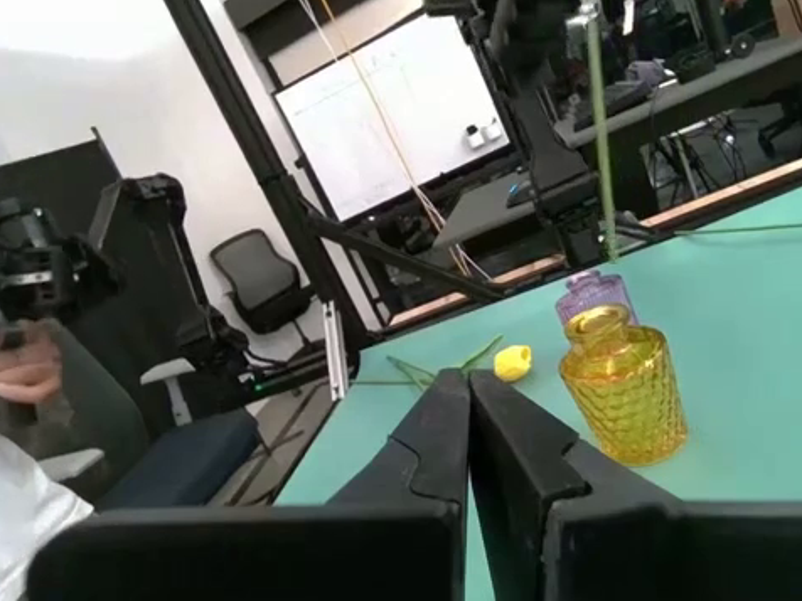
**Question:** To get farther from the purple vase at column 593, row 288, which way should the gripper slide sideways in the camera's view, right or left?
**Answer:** left

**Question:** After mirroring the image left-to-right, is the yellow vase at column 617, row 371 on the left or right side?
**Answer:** left

